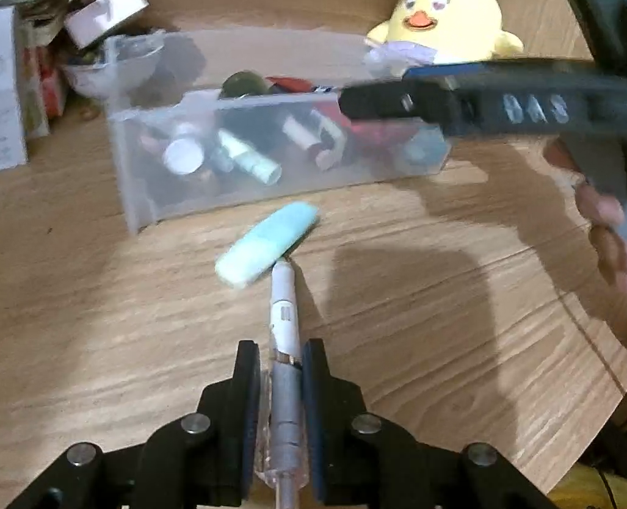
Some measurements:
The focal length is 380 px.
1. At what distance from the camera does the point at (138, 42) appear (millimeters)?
249
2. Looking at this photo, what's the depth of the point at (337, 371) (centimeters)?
16.9
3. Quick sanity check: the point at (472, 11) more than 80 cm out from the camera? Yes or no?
no
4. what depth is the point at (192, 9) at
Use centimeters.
33.9
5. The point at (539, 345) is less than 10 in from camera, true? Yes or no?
yes
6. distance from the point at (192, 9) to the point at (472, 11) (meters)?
0.317
